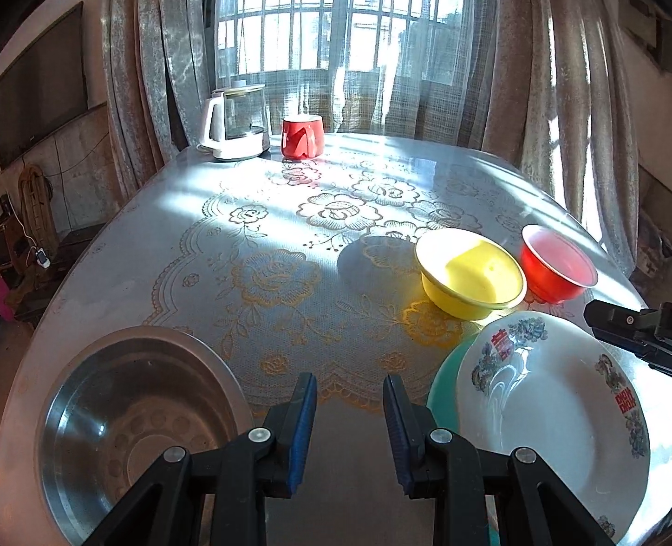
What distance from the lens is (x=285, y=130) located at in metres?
0.526

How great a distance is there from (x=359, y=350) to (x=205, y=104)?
543mm

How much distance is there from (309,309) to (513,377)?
0.182 metres

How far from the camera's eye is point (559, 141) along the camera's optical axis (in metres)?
0.675

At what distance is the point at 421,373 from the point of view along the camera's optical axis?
20.7 centimetres

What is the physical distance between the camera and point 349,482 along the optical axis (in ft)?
0.472

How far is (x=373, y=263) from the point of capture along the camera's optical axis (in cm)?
30.7

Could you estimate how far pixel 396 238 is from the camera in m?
0.347

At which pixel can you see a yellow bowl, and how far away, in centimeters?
[471, 274], 29.4 centimeters

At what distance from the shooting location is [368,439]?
0.167 metres

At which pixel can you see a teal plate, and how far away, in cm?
(446, 386), 18.3 cm

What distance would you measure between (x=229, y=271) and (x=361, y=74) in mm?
933

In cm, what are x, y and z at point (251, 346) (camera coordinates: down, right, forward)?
(5.9, -7.1, 22.3)

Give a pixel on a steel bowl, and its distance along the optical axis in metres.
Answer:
(135, 427), 0.154 metres

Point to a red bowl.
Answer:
(559, 269)

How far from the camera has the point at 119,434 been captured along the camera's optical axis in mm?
145

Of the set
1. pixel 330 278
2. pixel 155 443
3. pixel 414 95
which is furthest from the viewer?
pixel 414 95

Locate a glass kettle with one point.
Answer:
(236, 121)

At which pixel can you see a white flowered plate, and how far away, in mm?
(554, 413), 151 mm

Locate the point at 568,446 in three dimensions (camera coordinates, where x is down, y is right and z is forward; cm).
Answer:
(12.4, 17.5, 12.9)

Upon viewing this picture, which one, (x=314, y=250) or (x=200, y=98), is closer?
(x=314, y=250)

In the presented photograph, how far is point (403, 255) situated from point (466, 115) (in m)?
0.949

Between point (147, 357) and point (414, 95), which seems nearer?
point (147, 357)
